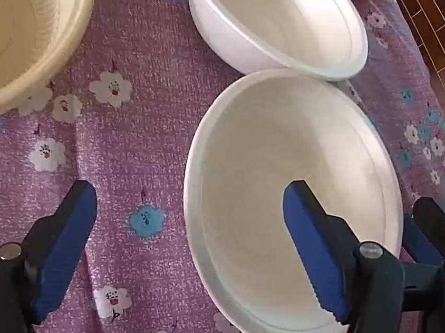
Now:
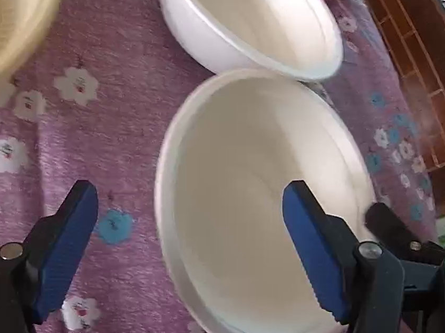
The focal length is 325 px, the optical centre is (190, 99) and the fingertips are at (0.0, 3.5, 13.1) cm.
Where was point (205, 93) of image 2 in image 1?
[231, 93]
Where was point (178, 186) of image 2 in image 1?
[206, 183]
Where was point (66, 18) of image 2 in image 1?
[100, 24]
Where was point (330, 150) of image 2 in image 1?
[356, 148]
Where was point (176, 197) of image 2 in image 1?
[203, 193]
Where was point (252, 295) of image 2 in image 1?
[279, 289]
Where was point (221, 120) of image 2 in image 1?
[247, 119]
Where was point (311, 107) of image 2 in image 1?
[337, 105]
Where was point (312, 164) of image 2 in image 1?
[339, 161]
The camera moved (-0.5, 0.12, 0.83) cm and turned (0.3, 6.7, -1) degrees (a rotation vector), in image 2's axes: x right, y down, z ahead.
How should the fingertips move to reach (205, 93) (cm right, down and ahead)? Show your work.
Same point in image 1: (231, 93)
Lens distortion: small
Corrected for the turn = (231, 93) rotated by (-0.3, -6.7, 1) degrees = (193, 95)
Shift in x = 193 - 205 = -12 px
Pixels from centre = 193 - 190 = 3 px
Depth = (focal length * move right - pixels from centre * move ahead) / shift = (325 * (-0.5) - 3 * 0.83) / (-12) = (-162.5 - 2.49) / (-12) = -164.99 / (-12) = 13.7 cm
Right of the camera = (x - centre x) * depth / focal length = (205 - 190) * 13.7 / 325 = 0.6 cm
Down from the camera = (y - centre y) * depth / focal length = (93 - 99) * 13.7 / 325 = -0.3 cm
From the fingertips = (right, down, depth) - fingertips = (0.6, -0.3, 13.7) - (0.0, 3.5, 13.1) = (0.6, -3.8, 0.6) cm
Between the fingers? no
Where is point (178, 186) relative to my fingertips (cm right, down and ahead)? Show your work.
Same point in image 1: (206, 183)
Lens distortion: too large to triangulate
Depth ~ 12.1 cm
Right of the camera ~ -0.5 cm
Down from the camera ~ 3.4 cm
From the fingertips = (right, down, depth) - fingertips = (-0.5, 3.4, 12.1) - (0.0, 3.5, 13.1) = (-0.5, -0.1, -1.0) cm
Between the fingers? yes
